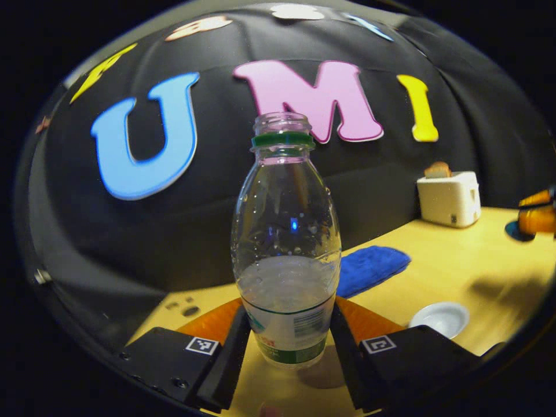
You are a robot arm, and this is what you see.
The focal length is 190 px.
Let me know the depth of the point at 311,96. 37.4 cm
From the camera's point of view, which is nearer: the point at 174,197 or the point at 395,271? the point at 395,271
how far away is the point at 438,187 from the camera in this shot 41.0 cm
The point at 387,199 or the point at 264,117, farther from camera? the point at 387,199
